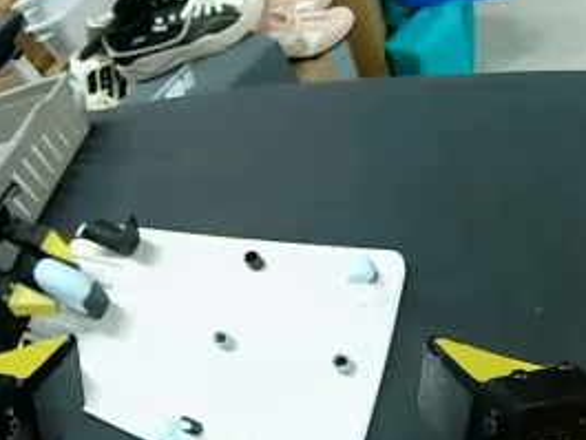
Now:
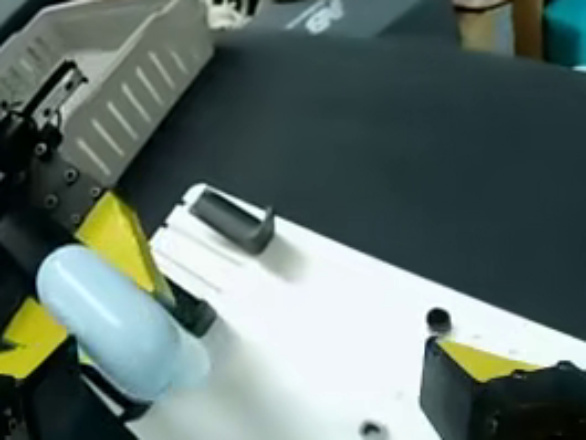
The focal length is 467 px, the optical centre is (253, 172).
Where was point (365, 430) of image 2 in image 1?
[218, 339]
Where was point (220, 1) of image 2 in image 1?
[94, 89]
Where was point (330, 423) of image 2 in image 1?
[193, 344]
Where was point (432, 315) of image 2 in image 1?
[248, 256]
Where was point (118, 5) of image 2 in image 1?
[8, 102]
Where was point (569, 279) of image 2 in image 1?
[350, 216]
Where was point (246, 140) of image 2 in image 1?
[118, 184]
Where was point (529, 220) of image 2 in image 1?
[317, 186]
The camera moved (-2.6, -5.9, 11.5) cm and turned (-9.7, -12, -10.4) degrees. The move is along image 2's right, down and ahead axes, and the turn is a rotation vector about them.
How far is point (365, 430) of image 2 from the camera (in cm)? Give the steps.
Same point in image 1: (218, 339)
Lens distortion: too large to triangulate
Depth ≈ 18.3 cm
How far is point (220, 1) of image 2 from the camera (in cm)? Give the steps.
Same point in image 1: (94, 89)
Lens distortion: too large to triangulate
Depth ≈ 85.0 cm
